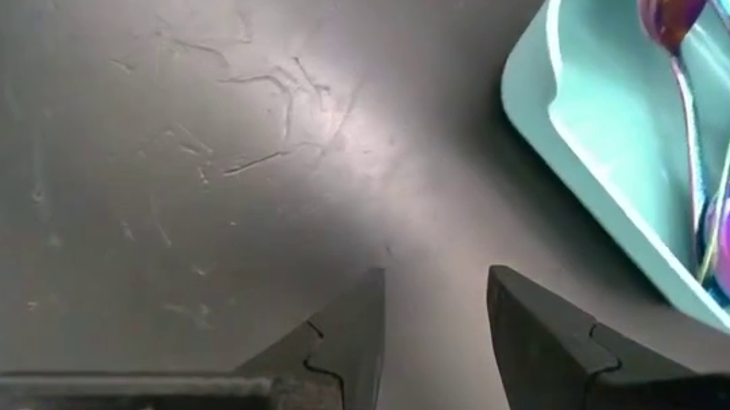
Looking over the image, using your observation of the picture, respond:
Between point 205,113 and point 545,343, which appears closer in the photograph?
point 545,343

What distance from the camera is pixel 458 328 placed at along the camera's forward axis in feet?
0.706

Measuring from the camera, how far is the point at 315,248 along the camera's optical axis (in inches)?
8.33

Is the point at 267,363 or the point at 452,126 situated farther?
the point at 452,126

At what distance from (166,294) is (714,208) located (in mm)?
272

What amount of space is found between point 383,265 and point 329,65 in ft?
0.332

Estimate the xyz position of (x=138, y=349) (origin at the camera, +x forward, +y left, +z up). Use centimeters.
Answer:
(20.3, 10.3, -6.6)

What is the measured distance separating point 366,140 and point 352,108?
0.056ft

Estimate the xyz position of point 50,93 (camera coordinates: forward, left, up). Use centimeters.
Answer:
(20.5, 14.1, 5.0)

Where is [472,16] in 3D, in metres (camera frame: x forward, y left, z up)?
(0.224, -0.056, 0.097)

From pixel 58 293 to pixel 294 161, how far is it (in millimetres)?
120

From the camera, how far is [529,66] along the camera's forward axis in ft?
0.608

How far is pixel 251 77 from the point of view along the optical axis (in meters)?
0.213

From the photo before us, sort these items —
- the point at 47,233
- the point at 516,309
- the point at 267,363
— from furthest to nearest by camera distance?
the point at 47,233, the point at 516,309, the point at 267,363

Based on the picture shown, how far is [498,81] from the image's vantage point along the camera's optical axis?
223mm

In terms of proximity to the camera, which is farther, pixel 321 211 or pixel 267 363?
pixel 321 211

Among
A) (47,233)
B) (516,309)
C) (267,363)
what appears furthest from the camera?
(47,233)

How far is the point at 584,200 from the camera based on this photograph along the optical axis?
20.9 cm

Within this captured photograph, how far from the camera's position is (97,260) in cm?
20.3

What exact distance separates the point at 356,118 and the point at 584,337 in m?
0.167

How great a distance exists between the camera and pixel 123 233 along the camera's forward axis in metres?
0.205

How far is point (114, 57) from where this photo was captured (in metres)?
0.208

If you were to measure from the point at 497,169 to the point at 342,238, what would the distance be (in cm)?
8.6
